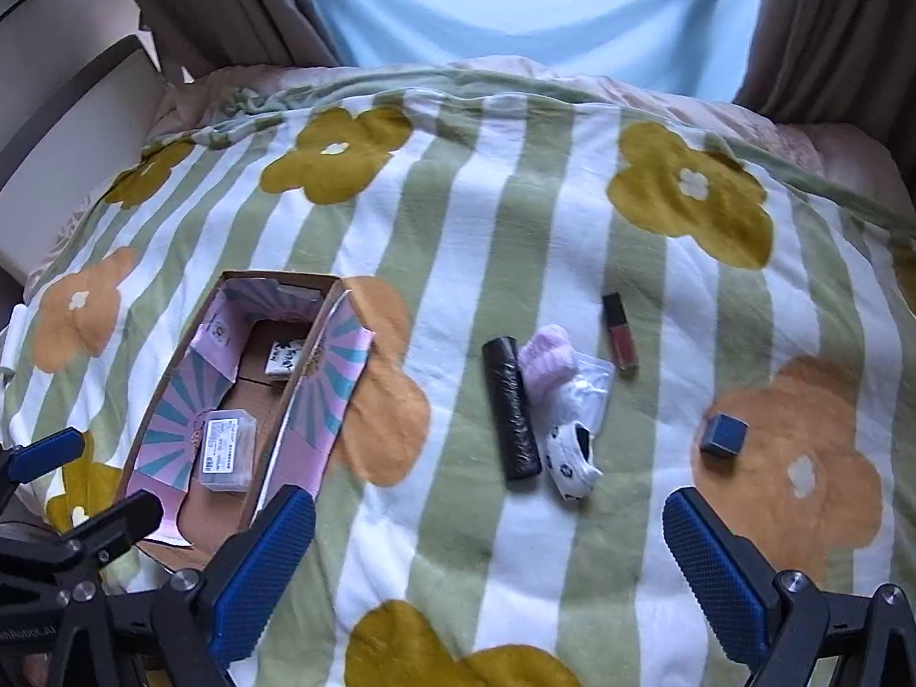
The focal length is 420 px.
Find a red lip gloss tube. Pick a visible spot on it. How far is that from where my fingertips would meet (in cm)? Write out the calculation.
Where the fingertips would meet: at (489, 486), depth ≈ 12.9 cm
Red lip gloss tube: at (619, 330), depth ≈ 43.1 cm
Forward = object depth − fingertip depth = 43.1 − 12.9 = 30.2 cm
Right of the fingertips ≈ 14.2 cm
Down from the fingertips ≈ -8.2 cm
Straight-line distance = √(forward² + right² + down²) = √(30.2² + 14.2² + (-8.2)²) = 34.4 cm
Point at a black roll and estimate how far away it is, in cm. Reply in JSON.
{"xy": [511, 414], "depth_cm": 40.8}
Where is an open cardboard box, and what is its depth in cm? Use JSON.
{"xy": [167, 378], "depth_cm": 34.7}
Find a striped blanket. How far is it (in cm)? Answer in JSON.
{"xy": [485, 236], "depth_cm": 49.8}
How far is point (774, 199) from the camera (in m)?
0.463
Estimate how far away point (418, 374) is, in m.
0.454
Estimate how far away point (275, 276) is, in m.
0.404
